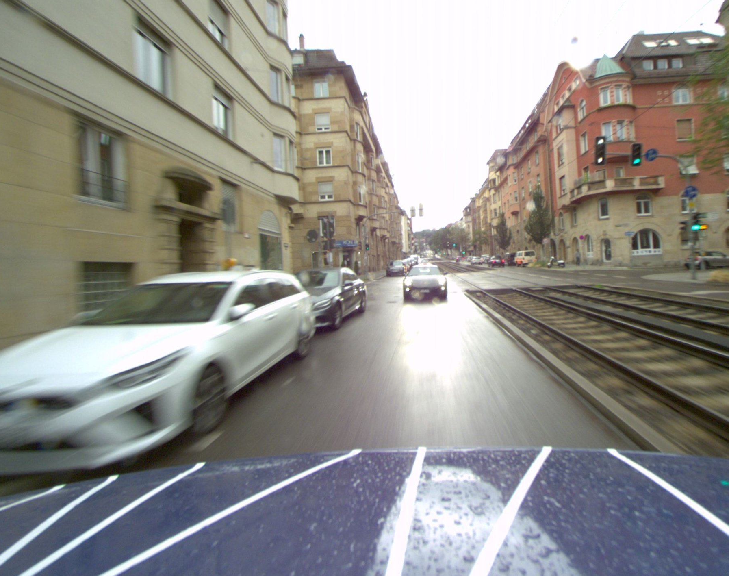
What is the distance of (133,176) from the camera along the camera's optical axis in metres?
9.34

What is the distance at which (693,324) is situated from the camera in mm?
7622

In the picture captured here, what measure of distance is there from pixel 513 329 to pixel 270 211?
12.0 meters

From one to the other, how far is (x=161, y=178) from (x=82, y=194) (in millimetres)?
1994

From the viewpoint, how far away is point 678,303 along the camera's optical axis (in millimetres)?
9716

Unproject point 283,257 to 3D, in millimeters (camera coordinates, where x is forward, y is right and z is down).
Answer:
(17735, -3501, -1437)

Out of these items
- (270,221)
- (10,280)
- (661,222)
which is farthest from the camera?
(661,222)

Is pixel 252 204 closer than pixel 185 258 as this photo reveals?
No

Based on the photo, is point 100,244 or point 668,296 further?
point 668,296

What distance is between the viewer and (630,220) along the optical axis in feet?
98.3

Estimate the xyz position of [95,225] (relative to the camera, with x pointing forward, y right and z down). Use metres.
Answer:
(8.40, -5.29, -1.29)

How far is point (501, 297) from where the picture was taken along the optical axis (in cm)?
1537

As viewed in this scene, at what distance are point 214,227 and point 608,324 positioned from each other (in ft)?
37.8

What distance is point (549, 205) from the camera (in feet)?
147

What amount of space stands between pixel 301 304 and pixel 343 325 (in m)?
3.49

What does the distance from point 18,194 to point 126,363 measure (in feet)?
17.8

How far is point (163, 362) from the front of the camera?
140 inches

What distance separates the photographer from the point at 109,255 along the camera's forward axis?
28.6 feet

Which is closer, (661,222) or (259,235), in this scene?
(259,235)

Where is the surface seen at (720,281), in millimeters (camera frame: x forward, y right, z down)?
(12792, 14382, -199)

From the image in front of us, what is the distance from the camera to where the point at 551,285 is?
663 inches

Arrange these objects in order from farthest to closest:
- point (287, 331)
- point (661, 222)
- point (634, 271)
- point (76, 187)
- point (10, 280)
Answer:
1. point (661, 222)
2. point (634, 271)
3. point (76, 187)
4. point (10, 280)
5. point (287, 331)

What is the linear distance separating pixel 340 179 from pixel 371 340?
94.3ft
